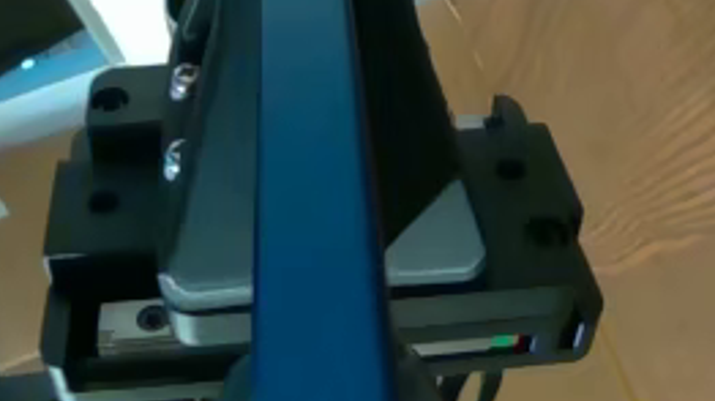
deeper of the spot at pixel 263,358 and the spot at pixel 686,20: The spot at pixel 686,20.
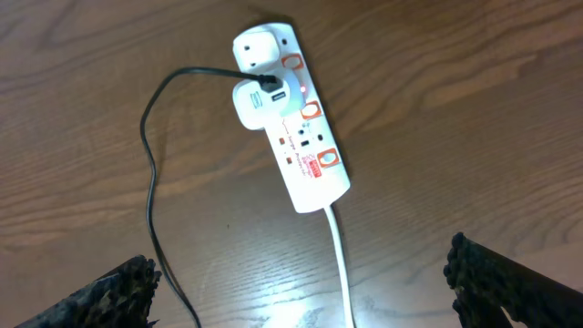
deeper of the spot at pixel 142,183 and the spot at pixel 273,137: The spot at pixel 142,183.
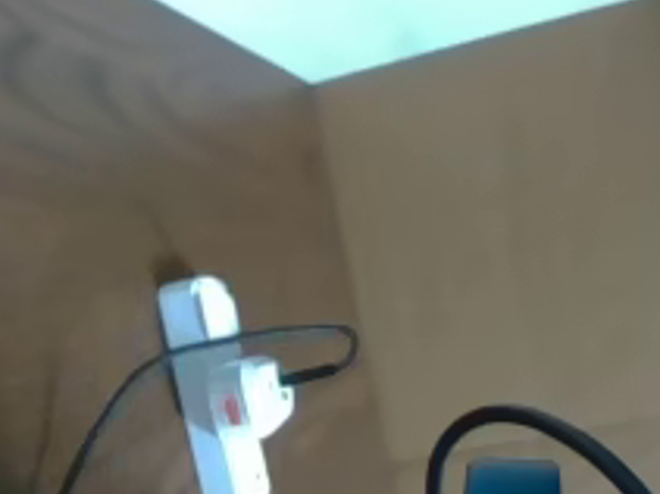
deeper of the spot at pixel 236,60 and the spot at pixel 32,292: The spot at pixel 236,60.
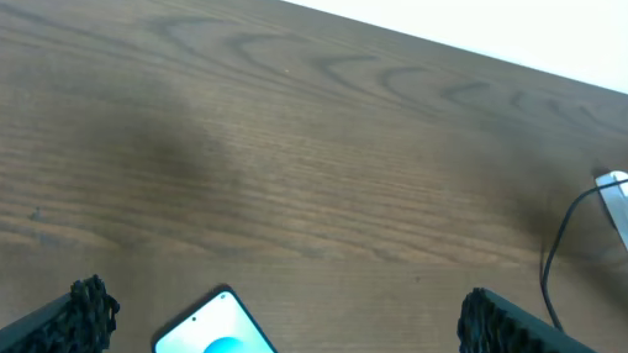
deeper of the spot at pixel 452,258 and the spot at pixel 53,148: The spot at pixel 452,258.
